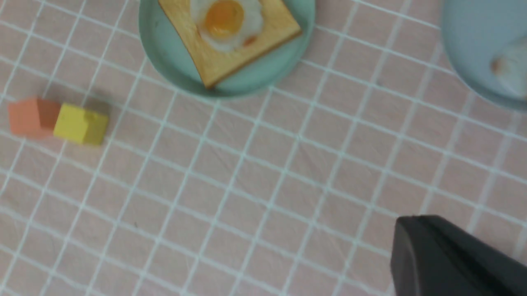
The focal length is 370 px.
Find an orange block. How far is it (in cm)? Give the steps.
Pixel: (33, 112)
Opposite edges: (27, 137), (36, 97)
Apparent size = √((36 − 27)² + (137 − 97)²) = 41 px
True size ≈ 4.4 cm
Distance from the camera = focal length × true size / apparent size = 370 × 4.4 / 41 = 39.7 cm
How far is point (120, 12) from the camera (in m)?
0.426
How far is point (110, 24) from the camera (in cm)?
42.6
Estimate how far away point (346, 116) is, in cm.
39.0
